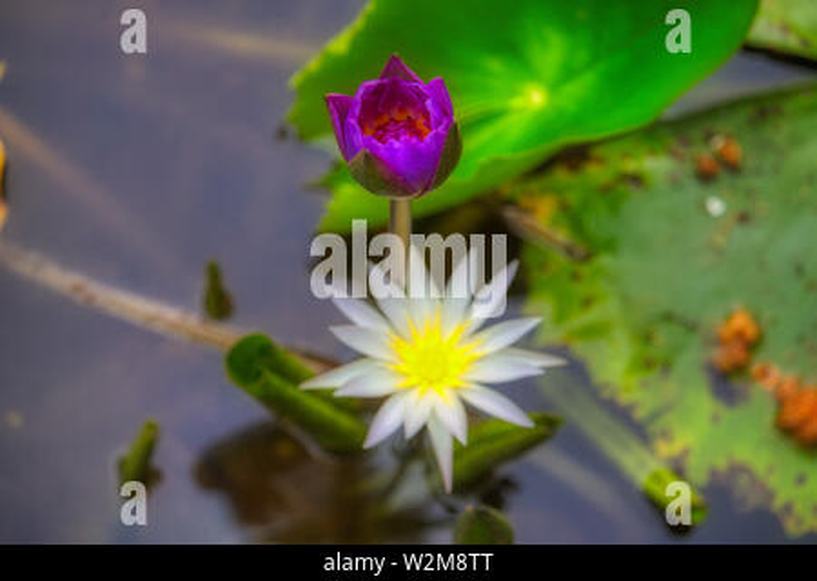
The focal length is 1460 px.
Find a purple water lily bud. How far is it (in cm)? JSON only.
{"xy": [396, 133], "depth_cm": 58.9}
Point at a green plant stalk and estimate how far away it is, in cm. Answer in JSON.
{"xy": [621, 447], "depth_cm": 66.6}
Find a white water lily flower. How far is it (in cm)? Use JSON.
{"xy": [434, 360], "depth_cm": 60.4}
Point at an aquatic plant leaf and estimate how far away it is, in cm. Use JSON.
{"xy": [289, 398], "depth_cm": 60.7}
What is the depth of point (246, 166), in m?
0.722
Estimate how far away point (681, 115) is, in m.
0.714
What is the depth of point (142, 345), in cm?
68.9
